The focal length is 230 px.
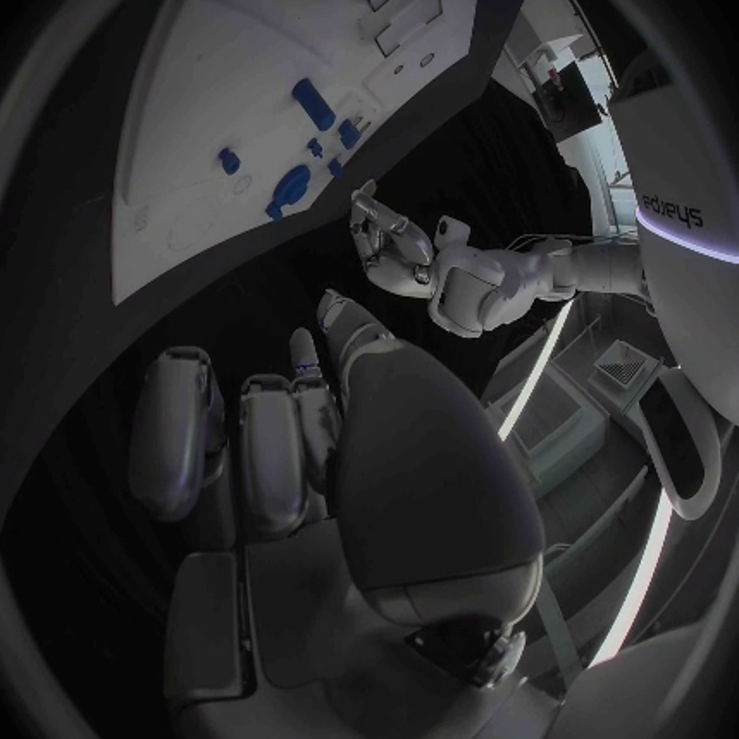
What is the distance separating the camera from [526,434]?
6.336 feet

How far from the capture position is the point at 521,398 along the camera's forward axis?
5.004 ft

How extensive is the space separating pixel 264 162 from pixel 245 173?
0.073 ft

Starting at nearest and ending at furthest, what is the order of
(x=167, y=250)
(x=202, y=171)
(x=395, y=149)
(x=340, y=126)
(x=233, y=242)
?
(x=202, y=171) < (x=167, y=250) < (x=340, y=126) < (x=233, y=242) < (x=395, y=149)

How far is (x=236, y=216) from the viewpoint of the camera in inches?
9.54

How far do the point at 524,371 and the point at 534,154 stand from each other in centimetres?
188.1

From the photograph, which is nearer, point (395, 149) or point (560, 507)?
point (395, 149)

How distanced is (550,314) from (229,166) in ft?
5.545

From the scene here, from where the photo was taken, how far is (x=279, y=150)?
19.6 centimetres

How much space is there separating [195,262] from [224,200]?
0.317 feet

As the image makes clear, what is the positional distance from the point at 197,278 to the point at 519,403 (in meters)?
1.873

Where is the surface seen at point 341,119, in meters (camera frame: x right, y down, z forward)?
(-0.032, -0.246, 0.221)

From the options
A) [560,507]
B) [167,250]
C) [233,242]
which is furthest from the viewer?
[560,507]

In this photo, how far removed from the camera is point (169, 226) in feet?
0.486

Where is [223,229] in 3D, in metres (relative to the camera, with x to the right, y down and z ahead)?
(-0.184, -0.144, 0.239)

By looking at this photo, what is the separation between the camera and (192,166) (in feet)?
0.357

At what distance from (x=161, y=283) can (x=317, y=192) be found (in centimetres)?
32.0

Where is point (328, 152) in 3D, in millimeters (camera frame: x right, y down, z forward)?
(-60, -262, 289)

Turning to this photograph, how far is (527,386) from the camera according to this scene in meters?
1.541

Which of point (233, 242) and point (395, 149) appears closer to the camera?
point (233, 242)

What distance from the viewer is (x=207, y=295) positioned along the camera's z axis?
0.333 meters

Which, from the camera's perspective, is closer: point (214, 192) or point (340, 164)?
point (214, 192)

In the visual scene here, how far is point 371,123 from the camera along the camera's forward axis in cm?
27.6
